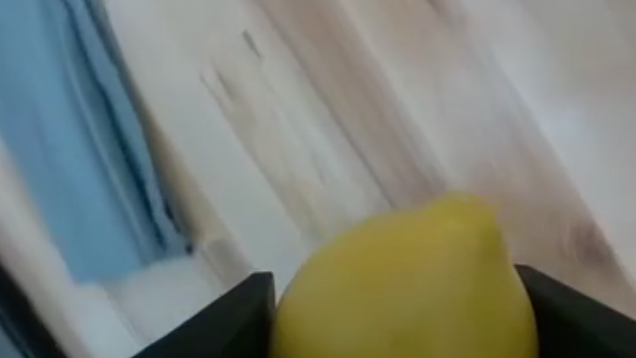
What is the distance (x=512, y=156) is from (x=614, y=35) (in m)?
0.06

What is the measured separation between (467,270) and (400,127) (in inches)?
7.00

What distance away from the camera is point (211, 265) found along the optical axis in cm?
34.0

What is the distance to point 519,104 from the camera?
22.6 centimetres

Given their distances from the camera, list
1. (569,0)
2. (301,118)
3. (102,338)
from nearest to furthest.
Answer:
(569,0) < (301,118) < (102,338)

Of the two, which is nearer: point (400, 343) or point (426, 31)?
point (400, 343)

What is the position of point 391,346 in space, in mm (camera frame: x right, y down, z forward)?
(10, 23, 77)

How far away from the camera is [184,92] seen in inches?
11.99

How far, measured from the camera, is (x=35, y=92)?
0.33 metres

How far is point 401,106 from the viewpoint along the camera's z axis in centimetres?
25.0

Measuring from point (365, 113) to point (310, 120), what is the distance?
30mm

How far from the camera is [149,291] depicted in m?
0.38

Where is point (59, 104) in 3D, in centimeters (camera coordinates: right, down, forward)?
(-14.7, -4.2, 32.5)

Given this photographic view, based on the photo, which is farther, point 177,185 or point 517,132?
point 177,185

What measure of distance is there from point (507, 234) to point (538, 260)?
0.02 metres

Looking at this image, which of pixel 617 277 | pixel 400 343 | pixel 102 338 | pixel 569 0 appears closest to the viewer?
pixel 400 343

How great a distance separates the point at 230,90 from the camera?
0.953ft

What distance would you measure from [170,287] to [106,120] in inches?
4.56

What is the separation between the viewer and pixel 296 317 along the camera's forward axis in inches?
3.36

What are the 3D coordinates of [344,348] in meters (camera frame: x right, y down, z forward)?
(0.004, 0.024, 0.079)

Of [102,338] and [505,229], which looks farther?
[102,338]

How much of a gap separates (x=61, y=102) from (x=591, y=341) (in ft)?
1.04

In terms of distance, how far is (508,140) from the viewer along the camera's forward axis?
232 mm
